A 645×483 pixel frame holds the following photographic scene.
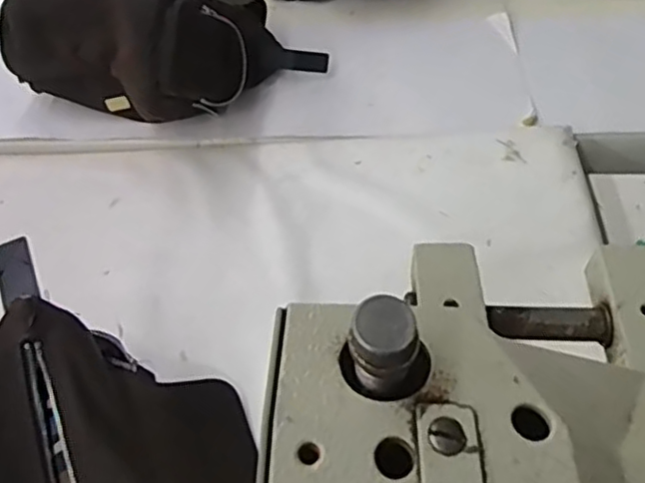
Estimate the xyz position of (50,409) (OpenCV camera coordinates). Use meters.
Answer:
(-0.176, 0.106, 0.433)

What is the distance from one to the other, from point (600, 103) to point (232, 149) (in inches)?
16.65

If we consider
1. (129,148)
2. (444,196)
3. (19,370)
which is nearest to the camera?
(19,370)

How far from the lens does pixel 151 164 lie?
0.707 m

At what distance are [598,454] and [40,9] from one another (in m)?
0.710

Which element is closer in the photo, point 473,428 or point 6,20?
point 473,428

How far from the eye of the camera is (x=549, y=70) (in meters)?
0.765

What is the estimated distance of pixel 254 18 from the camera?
0.754 meters

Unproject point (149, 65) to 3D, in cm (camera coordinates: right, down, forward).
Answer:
(-17.6, -18.0, 63.5)

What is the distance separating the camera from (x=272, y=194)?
676 millimetres

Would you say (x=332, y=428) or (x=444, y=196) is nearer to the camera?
(x=332, y=428)

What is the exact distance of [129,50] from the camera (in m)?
0.652

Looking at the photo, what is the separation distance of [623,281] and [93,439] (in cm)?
34.1

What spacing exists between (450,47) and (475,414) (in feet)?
2.417

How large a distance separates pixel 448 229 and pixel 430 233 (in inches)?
0.70

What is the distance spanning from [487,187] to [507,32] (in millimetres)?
276

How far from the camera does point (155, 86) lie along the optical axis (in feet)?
2.102

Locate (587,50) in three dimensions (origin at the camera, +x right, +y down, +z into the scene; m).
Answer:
(0.327, -0.238, 0.784)

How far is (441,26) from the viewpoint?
2.737 ft

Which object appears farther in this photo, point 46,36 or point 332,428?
point 46,36

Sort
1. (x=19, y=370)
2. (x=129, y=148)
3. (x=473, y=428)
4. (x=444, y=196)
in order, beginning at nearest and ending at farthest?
(x=473, y=428)
(x=19, y=370)
(x=444, y=196)
(x=129, y=148)

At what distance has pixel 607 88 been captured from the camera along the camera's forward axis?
0.746 metres

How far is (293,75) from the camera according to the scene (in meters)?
0.769
